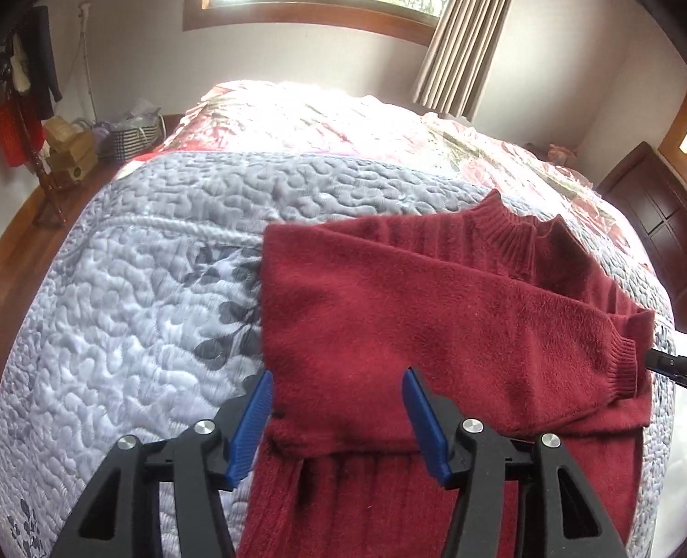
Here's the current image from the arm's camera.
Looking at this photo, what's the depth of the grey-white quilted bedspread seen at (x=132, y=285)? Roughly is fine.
19 centimetres
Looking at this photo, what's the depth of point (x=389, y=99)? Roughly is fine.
129 centimetres
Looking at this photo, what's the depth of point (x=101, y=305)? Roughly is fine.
17 centimetres
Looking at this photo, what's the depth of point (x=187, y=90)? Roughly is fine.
128 centimetres
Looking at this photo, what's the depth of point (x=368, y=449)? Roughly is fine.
14 centimetres
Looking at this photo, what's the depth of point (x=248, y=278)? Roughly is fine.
20 centimetres
